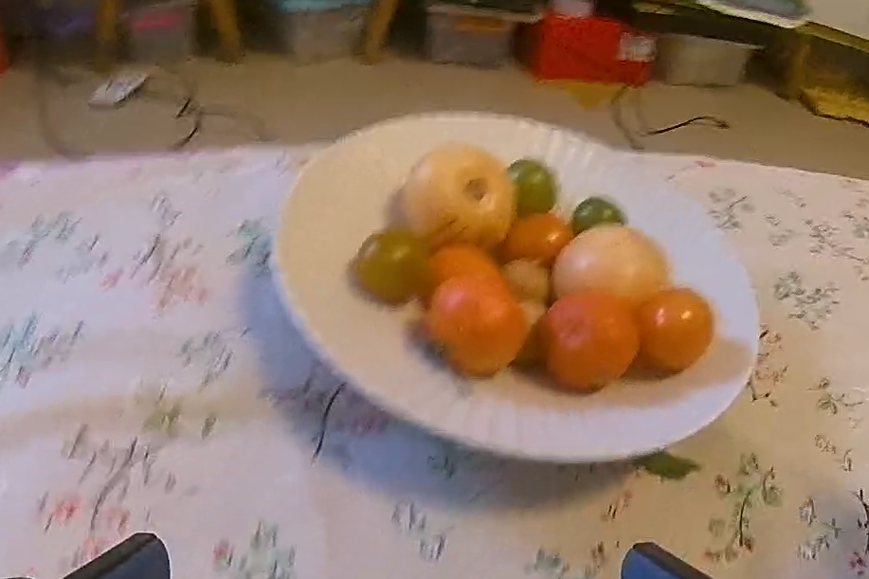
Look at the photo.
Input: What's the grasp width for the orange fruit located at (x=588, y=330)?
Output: 37 millimeters
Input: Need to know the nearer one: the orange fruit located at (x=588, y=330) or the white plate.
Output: The orange fruit
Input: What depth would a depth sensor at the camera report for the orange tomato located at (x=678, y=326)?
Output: 253 millimeters
